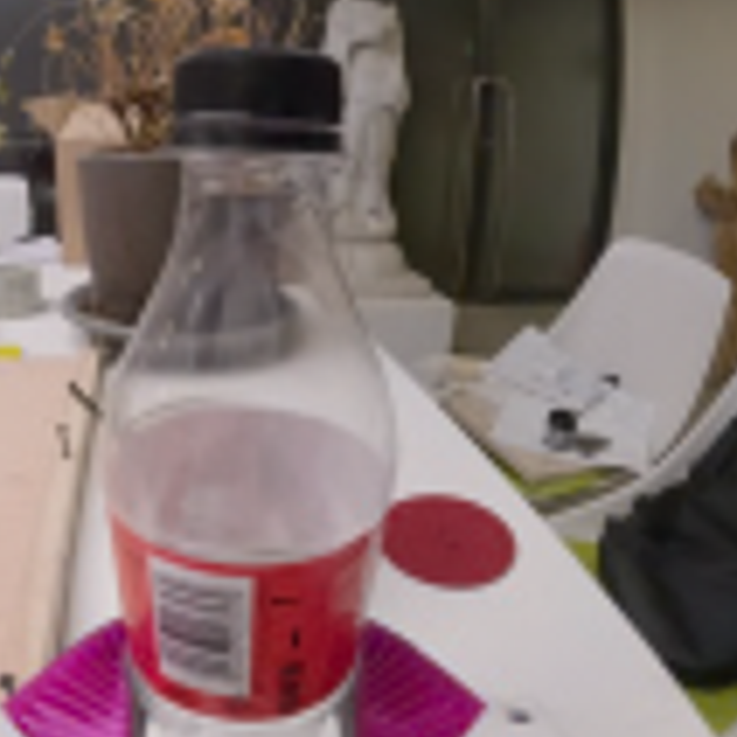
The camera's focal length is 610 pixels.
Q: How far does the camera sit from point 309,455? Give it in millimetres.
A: That's 86 millimetres.
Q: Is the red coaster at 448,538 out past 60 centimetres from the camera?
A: No.
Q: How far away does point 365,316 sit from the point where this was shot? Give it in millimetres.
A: Its depth is about 2232 millimetres.
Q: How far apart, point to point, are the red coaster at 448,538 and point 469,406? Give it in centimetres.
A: I get 81.3 centimetres.
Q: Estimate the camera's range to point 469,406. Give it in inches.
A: Depth: 46.1 inches.
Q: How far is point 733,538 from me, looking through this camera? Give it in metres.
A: Estimated at 0.657 metres.
